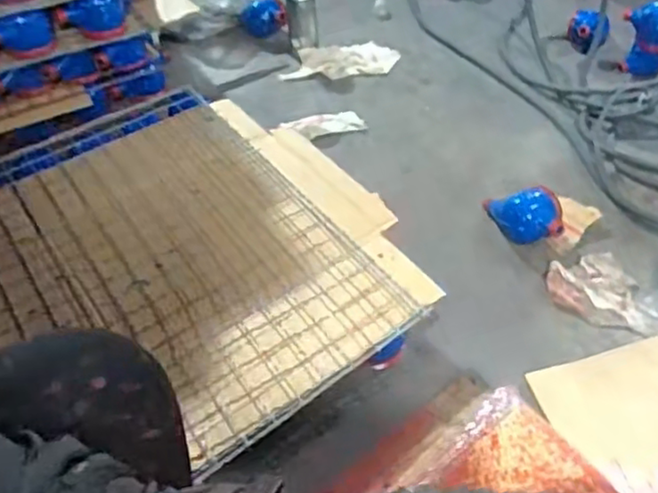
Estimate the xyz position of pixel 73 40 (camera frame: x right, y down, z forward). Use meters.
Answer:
(-0.423, -0.349, 1.128)

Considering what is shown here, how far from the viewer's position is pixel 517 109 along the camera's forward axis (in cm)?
129.8

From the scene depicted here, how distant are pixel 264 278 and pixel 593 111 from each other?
75.2 cm

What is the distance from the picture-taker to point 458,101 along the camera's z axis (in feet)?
4.313

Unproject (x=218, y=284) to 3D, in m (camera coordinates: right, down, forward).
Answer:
(-0.143, 0.048, 0.911)

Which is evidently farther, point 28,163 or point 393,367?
point 28,163

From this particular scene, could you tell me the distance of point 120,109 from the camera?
1.239m

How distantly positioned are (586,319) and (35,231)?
2.659ft

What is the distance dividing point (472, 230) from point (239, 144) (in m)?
0.434

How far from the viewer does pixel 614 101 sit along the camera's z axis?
1.200m

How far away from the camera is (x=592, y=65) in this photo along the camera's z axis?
1405mm

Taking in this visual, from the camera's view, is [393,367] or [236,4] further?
[236,4]

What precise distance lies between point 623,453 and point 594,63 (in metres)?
0.925

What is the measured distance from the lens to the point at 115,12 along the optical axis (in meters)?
1.132

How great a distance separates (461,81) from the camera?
1.364m

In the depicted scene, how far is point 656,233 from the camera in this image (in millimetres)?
1053

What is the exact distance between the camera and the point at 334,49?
56.66 inches

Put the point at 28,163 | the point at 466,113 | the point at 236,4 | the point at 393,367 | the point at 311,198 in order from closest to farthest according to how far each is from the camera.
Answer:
1. the point at 393,367
2. the point at 311,198
3. the point at 28,163
4. the point at 466,113
5. the point at 236,4

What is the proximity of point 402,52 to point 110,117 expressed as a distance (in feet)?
2.057

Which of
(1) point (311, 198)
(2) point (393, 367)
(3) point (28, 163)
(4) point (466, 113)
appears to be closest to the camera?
(2) point (393, 367)

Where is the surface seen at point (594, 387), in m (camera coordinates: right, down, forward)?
(0.367, 0.195, 0.879)

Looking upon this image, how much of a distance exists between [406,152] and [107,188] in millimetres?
499

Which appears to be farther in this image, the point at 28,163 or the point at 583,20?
the point at 583,20
